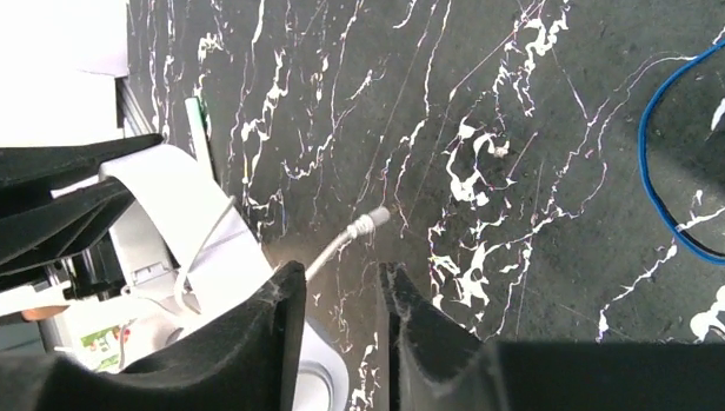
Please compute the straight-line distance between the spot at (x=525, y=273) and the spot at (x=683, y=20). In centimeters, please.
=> roughly 12.1 cm
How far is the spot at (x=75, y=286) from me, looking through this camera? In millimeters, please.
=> That's 538 mm.
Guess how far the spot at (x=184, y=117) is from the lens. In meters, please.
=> 0.581 m from the camera.
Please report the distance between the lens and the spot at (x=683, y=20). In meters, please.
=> Somewhere near 0.165 m.
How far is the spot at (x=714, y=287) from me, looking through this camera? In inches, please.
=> The camera is 6.8 in from the spot at (x=714, y=287).
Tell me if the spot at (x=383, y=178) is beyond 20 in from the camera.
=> No
